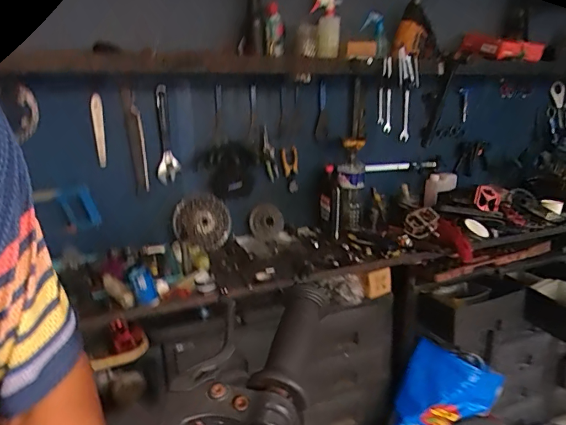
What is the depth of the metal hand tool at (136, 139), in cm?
134.3
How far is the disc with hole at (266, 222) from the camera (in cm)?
159.5
